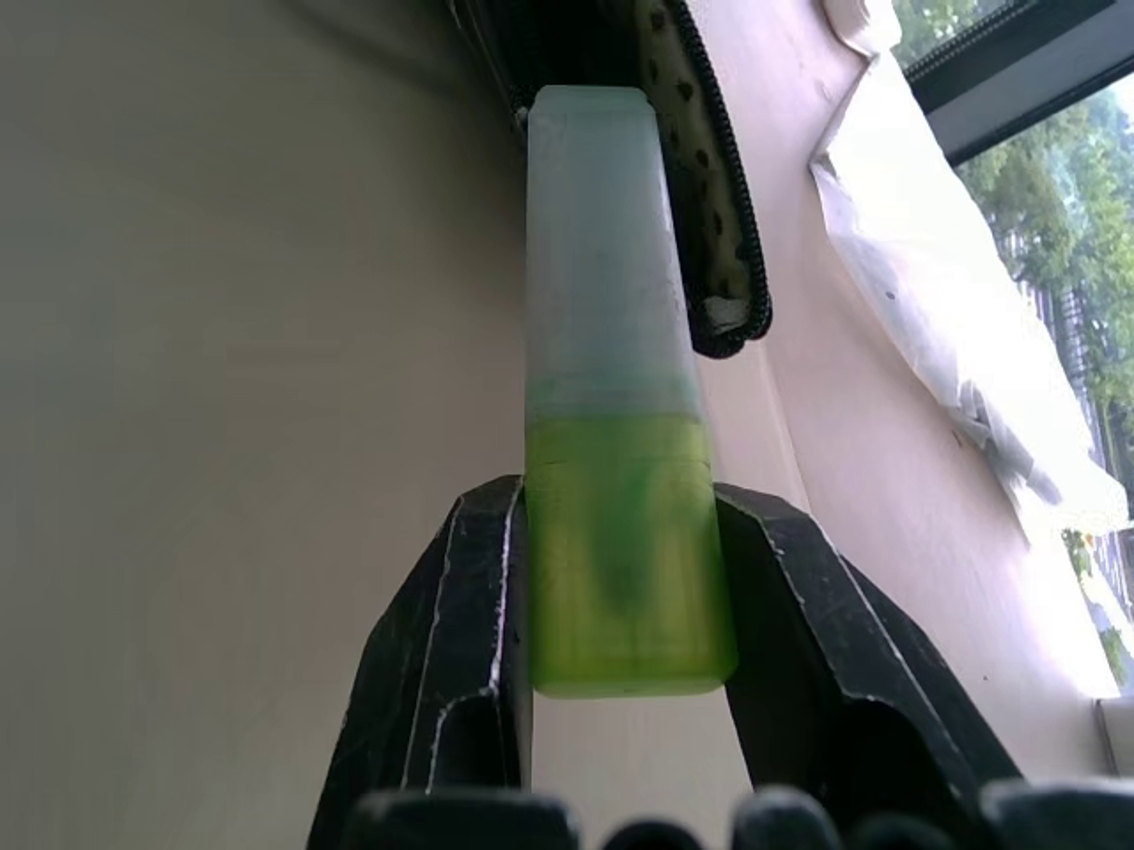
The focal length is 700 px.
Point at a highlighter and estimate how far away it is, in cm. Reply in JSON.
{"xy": [612, 370], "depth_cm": 9.7}
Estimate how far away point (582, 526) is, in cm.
8.6
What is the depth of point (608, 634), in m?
0.080
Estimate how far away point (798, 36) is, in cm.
49.9
